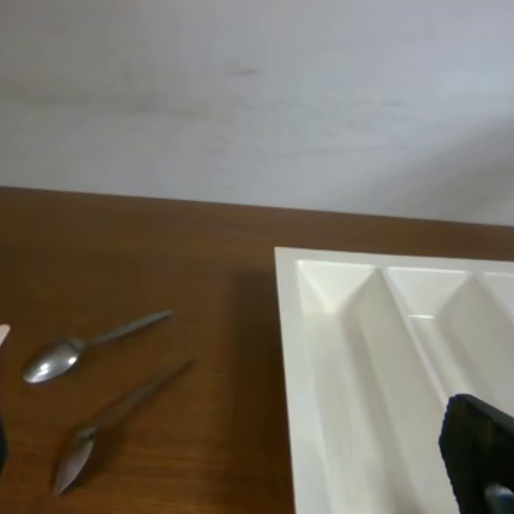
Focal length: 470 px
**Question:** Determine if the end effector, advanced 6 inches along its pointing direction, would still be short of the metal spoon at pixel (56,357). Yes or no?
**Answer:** yes

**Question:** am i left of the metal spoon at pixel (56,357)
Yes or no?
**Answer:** no

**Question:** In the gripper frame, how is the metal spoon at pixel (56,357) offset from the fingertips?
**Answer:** 4.9 inches left, then 5.5 inches down, then 7.8 inches forward

